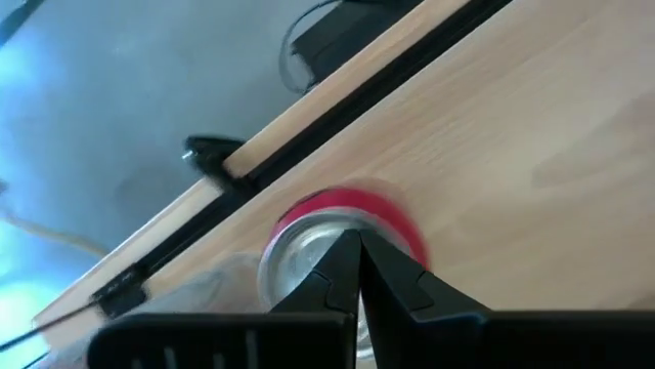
depth reading for pixel [581, 299]: 8.2 inches.
viewer distance to pixel [447, 161]: 8.5 inches.
straight-line distance pixel [581, 299] to pixel [447, 161]: 4.8 inches.
pixel [612, 158] depth (from camera): 7.8 inches.
pixel [607, 94]/pixel [149, 161] farther from lens: Pixel [149, 161].
camera depth of pixel [19, 16]: 51.2 inches.
